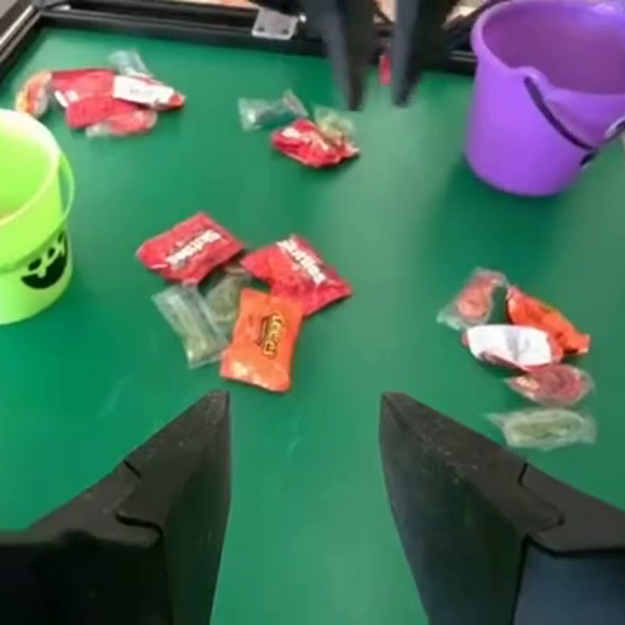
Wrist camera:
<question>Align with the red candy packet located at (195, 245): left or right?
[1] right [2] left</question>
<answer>[2] left</answer>
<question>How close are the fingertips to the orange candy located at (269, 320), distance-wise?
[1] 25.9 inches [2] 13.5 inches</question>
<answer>[2] 13.5 inches</answer>
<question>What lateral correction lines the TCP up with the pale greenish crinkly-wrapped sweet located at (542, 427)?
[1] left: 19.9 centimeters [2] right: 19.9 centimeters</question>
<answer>[2] right: 19.9 centimeters</answer>
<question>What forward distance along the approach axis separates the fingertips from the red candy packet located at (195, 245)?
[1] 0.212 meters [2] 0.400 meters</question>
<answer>[2] 0.400 meters</answer>
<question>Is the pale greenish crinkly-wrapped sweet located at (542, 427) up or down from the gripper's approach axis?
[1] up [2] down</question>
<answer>[2] down</answer>
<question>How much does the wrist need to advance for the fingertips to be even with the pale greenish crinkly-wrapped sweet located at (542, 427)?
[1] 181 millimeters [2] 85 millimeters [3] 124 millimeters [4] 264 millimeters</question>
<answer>[4] 264 millimeters</answer>
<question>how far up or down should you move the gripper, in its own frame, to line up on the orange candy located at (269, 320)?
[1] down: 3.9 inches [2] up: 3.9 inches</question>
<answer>[1] down: 3.9 inches</answer>
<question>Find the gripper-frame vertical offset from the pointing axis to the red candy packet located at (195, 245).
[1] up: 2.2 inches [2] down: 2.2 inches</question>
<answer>[2] down: 2.2 inches</answer>
